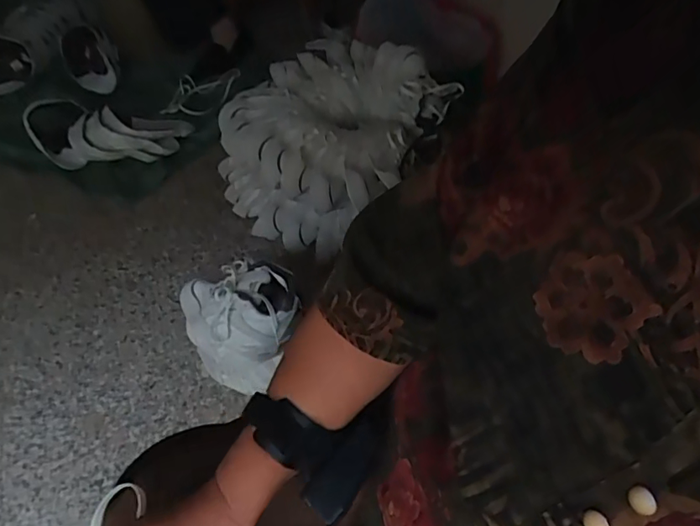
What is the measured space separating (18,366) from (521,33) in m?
1.295

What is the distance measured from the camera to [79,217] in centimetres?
119.5

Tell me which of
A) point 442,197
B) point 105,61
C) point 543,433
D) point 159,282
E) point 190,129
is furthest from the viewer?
point 105,61

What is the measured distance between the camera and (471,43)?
1125 millimetres

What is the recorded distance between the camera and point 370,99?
107.0 cm

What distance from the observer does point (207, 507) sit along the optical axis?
1.112 ft

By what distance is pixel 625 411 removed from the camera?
21.8 centimetres

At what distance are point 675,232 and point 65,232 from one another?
4.064ft

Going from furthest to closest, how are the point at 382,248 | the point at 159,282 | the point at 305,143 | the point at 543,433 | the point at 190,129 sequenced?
1. the point at 190,129
2. the point at 159,282
3. the point at 305,143
4. the point at 382,248
5. the point at 543,433

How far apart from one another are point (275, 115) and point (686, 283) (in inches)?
33.35

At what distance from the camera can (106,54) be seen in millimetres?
1586

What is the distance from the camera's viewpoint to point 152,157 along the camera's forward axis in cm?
126.0

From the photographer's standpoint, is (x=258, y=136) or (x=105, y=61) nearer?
(x=258, y=136)

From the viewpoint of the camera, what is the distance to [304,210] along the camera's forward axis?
0.969m

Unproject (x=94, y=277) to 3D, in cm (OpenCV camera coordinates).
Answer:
(-53.6, 3.1, 106.9)

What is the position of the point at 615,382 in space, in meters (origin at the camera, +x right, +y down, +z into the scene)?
(0.115, 0.052, 0.220)

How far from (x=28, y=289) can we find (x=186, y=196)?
389 mm

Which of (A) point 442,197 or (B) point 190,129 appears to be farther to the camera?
(B) point 190,129

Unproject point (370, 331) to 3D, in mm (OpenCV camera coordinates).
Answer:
(14, 47, 348)

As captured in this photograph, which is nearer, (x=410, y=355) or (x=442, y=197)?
(x=442, y=197)

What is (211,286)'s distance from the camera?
31.36 inches

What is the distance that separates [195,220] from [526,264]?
1.025 meters
